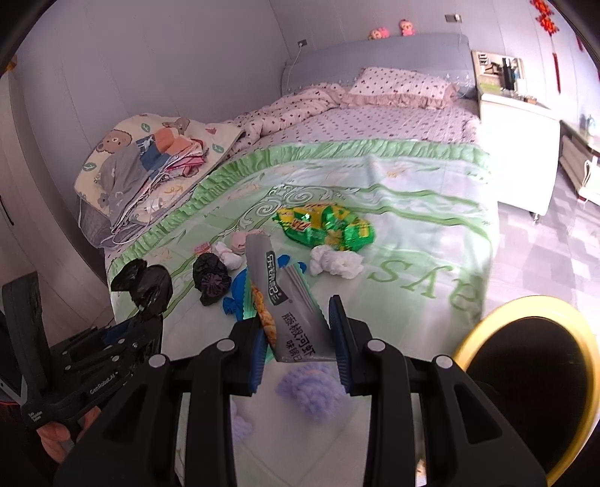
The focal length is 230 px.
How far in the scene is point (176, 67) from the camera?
4.437ft

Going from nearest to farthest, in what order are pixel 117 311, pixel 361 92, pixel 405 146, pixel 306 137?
pixel 117 311, pixel 405 146, pixel 306 137, pixel 361 92

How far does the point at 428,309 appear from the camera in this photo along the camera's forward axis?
0.806 feet

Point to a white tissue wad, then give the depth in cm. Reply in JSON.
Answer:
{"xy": [338, 262], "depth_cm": 31.8}

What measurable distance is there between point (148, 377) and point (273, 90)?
9.093 ft

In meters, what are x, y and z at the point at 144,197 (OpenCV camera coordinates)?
(-0.691, -0.202, 0.836)

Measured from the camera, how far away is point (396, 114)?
1.11 metres

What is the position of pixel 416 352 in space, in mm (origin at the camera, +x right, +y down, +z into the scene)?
(128, 121, 212)

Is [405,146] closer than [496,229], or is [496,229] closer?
[496,229]

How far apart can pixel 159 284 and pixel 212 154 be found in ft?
3.47

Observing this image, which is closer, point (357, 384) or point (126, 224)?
point (357, 384)

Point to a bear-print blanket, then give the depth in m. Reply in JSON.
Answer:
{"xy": [116, 142], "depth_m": 0.910}

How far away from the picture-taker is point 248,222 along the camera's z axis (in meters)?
0.56

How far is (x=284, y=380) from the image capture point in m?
0.20

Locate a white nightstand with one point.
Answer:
(521, 142)

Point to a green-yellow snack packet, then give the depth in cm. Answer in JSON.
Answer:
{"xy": [326, 225], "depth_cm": 37.6}

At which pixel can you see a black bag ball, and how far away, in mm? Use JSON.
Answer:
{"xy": [210, 277], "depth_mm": 361}

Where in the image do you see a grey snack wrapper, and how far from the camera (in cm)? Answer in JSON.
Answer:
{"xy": [285, 311], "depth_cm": 10.3}

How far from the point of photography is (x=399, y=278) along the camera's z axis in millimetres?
295

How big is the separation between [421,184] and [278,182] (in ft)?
1.40

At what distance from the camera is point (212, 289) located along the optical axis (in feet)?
1.16

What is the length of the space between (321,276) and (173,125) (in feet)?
4.65

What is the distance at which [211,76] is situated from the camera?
1620 millimetres
